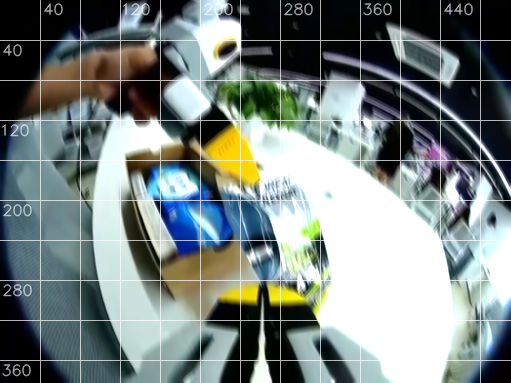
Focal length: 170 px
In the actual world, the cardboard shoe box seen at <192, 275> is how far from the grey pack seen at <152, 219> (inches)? about 3.8 in
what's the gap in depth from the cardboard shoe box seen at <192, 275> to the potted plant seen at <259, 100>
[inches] about 15.9 in
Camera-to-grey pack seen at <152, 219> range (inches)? about 7.7 in
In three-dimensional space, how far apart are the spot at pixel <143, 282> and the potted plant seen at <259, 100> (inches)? about 26.8 in
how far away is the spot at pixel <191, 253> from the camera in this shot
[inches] about 5.9 in
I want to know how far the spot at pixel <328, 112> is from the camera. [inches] about 179.5 in
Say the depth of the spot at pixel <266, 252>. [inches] about 4.8 in
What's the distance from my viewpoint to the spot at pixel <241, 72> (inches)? about 196.5 in
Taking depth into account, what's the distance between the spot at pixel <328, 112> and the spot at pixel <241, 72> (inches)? about 143.0 in
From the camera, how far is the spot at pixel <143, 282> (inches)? about 7.1 in
